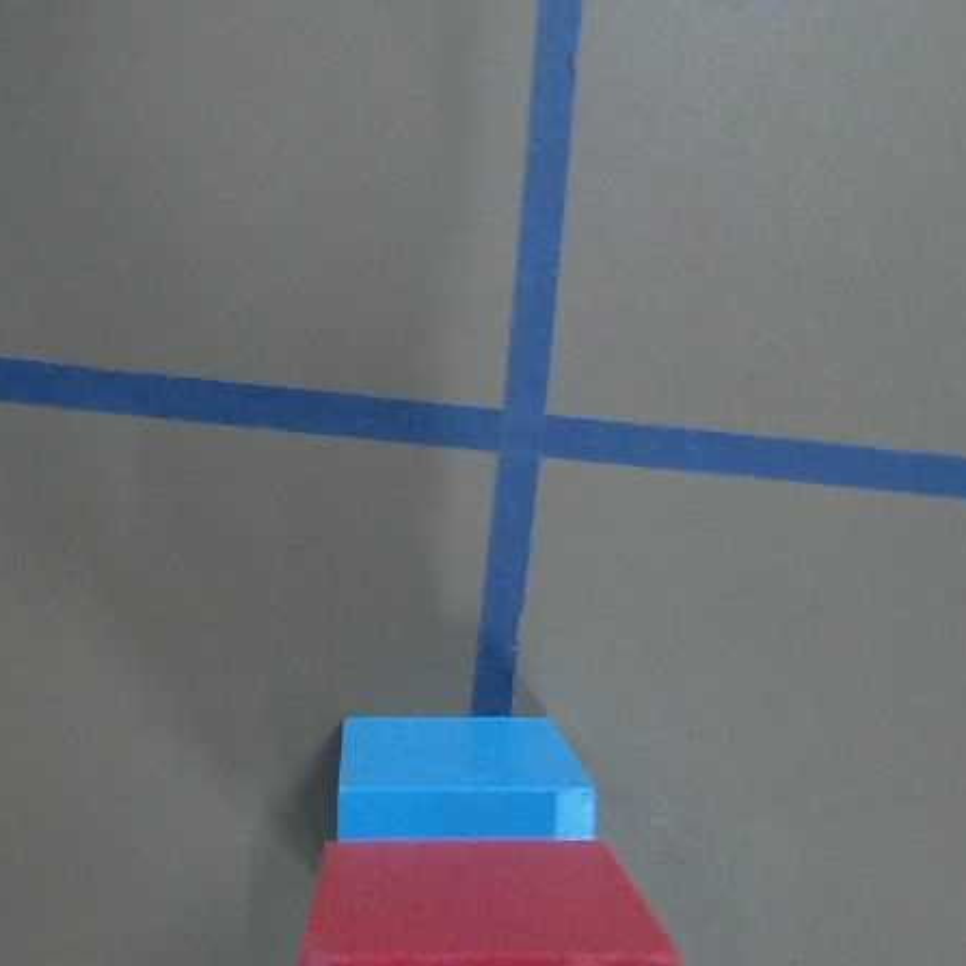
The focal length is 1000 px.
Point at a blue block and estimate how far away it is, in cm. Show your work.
Location: (420, 776)
Edge pixels: (340, 779), (588, 779)
Apparent size = 588 − 340 = 248 px
True size ≈ 4.9 cm
Depth = focal length × true size ÷ apparent size = 1000 × 4.9 ÷ 248 = 19.8 cm
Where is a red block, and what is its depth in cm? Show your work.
Location: (498, 938)
Edge pixels: (305, 938), (668, 938)
Apparent size = 668 − 305 = 363 px
True size ≈ 5.2 cm
Depth = focal length × true size ÷ apparent size = 1000 × 5.2 ÷ 363 = 14.3 cm
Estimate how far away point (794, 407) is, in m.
0.237
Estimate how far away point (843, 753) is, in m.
0.246
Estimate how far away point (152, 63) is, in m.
0.221
